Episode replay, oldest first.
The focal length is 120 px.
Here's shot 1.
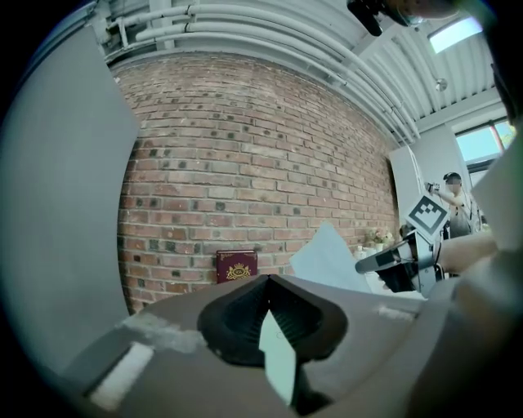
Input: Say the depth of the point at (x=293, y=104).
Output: The z-distance from the camera to the point at (x=293, y=104) is 67.4 centimeters.
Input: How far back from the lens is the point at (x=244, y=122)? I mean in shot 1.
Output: In camera coordinates, the point at (x=244, y=122) has a depth of 56.2 centimeters.
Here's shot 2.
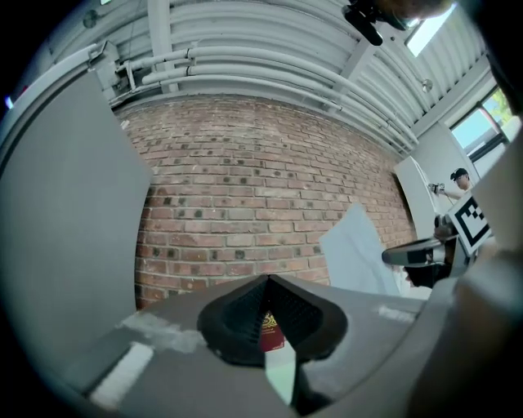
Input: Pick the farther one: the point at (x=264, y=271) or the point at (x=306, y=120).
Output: Of the point at (x=264, y=271) and the point at (x=306, y=120), the one with the larger depth is the point at (x=306, y=120).
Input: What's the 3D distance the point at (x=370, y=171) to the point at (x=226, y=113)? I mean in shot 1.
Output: The point at (x=370, y=171) and the point at (x=226, y=113) sit about 120.0 centimeters from each other.
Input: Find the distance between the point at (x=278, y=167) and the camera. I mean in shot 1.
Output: The camera sees the point at (x=278, y=167) at a depth of 59.3 centimeters.
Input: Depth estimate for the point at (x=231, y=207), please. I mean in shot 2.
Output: The distance between the lens and the point at (x=231, y=207) is 54.4 centimeters.
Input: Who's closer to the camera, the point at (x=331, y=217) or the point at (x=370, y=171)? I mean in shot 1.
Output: Between the point at (x=370, y=171) and the point at (x=331, y=217), the nearer to the camera turns out to be the point at (x=331, y=217).
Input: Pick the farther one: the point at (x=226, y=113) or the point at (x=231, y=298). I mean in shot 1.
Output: Comparing how far the point at (x=226, y=113) and the point at (x=231, y=298) are from the camera, the farther is the point at (x=226, y=113).
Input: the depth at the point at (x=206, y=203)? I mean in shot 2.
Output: The point at (x=206, y=203) appears at a camera distance of 52.7 centimeters.
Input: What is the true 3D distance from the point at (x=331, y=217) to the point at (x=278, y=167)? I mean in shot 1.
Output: The distance from the point at (x=331, y=217) to the point at (x=278, y=167) is 41.2 centimeters.
